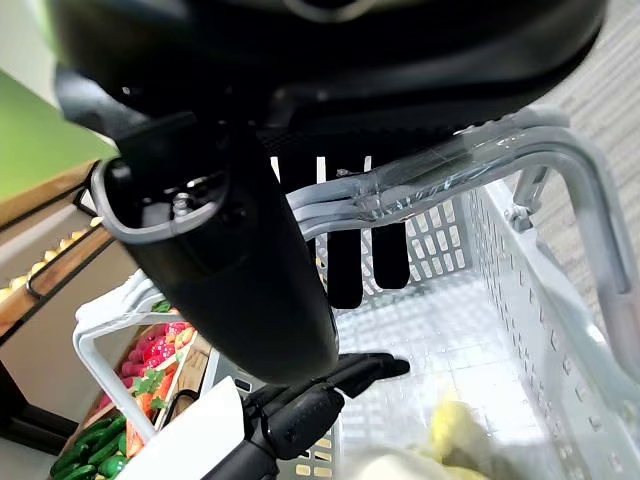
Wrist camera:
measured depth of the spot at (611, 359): 12.5 centimetres.
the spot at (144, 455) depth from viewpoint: 17.3 centimetres.
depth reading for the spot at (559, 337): 16.5 centimetres.
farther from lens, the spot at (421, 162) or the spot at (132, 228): The spot at (421, 162).
